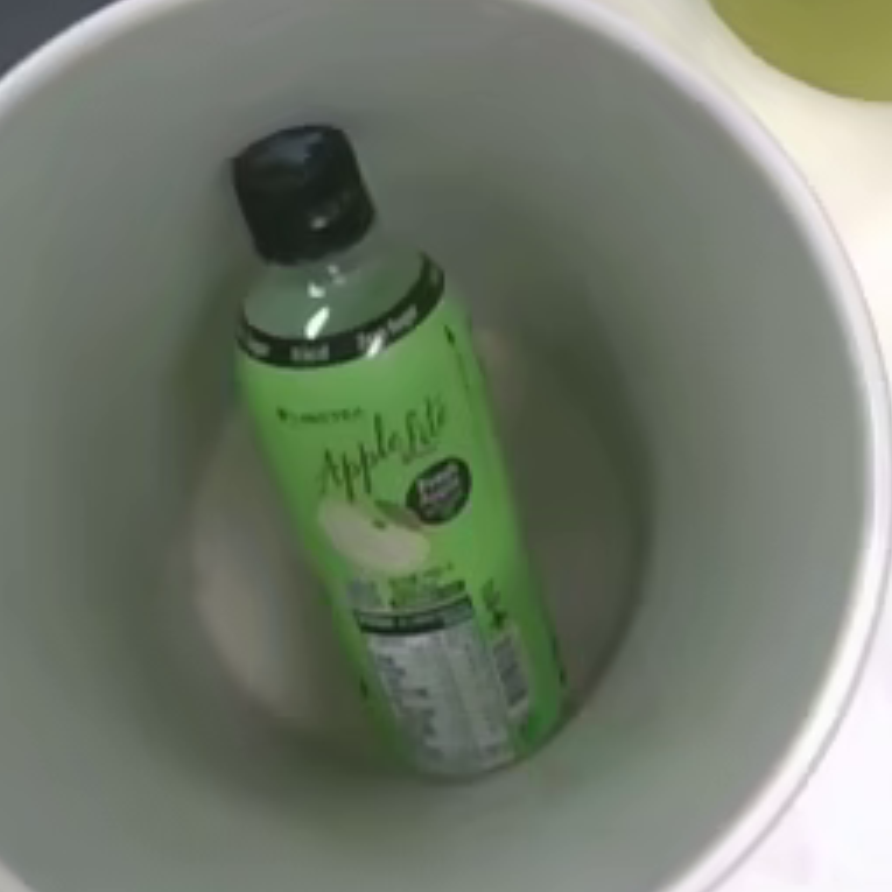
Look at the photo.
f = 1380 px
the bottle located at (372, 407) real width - 5.9cm
